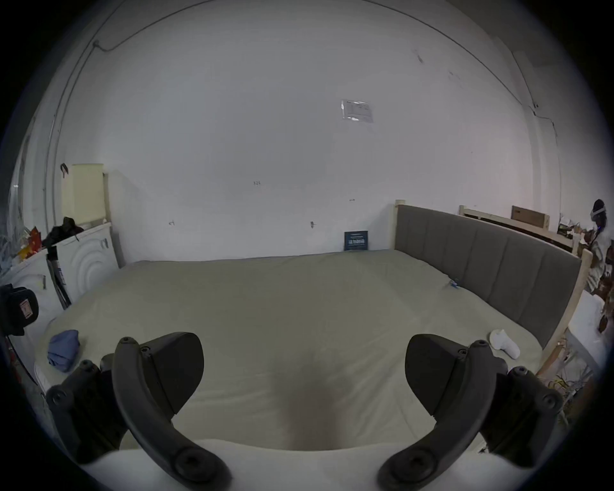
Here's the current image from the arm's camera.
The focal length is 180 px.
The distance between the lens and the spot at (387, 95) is 96.1 cm.
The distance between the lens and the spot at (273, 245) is 117.3 cm.
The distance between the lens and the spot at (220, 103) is 85.6 cm.
